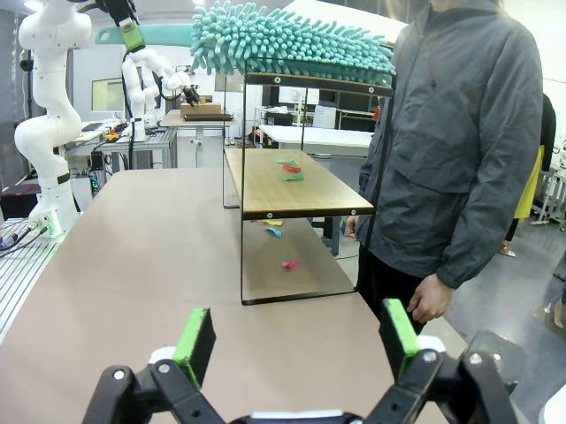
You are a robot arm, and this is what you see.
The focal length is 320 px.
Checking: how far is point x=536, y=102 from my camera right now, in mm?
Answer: Approximately 371 mm.
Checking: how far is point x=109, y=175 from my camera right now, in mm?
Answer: Approximately 2324 mm.
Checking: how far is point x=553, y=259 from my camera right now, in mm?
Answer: Approximately 2398 mm.
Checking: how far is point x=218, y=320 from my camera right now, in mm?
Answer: Approximately 458 mm.
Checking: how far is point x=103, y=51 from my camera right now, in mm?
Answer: Approximately 4824 mm.
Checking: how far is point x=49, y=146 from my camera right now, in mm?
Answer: Approximately 759 mm.
